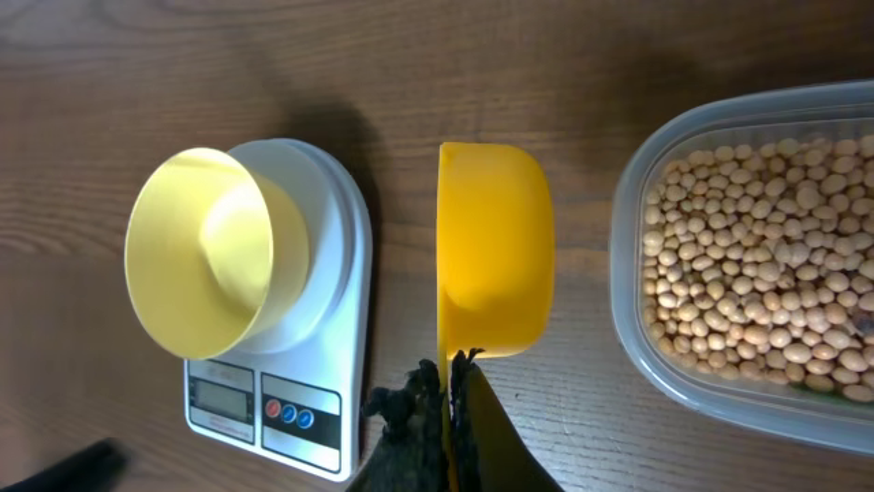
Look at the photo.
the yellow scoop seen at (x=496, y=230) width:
2.8 centimeters
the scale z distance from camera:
30.1 centimeters
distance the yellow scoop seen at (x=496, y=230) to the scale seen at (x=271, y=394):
25.8 centimeters
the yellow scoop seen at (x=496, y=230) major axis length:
5.2 centimeters
